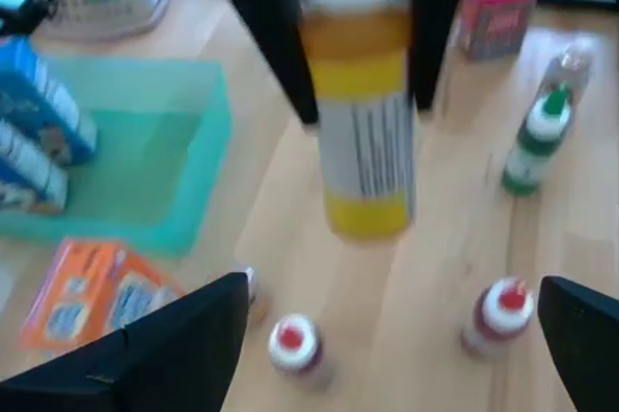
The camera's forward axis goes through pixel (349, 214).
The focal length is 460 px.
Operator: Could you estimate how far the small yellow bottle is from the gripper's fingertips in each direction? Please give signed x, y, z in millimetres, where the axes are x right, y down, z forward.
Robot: (-9, -68, 7)
